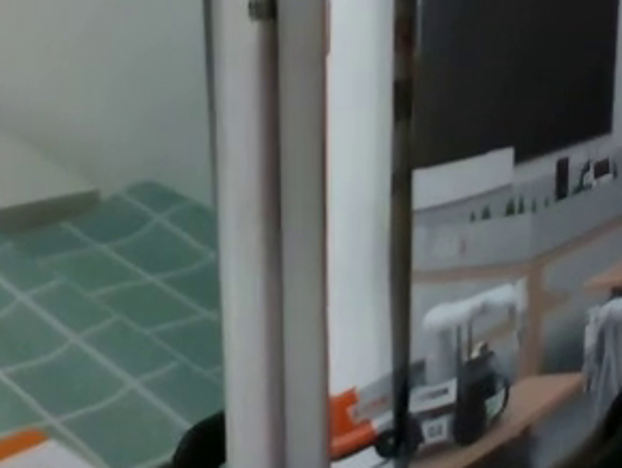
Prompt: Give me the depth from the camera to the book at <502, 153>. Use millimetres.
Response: 301 mm.

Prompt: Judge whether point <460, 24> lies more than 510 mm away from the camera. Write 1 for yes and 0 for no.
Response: 0

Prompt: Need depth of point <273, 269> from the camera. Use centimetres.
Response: 29.0 cm.

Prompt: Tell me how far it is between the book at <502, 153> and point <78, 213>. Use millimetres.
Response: 527 mm.

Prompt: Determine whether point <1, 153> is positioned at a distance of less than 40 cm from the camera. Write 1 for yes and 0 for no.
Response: 0

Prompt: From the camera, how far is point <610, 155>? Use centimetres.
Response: 33.6 cm.

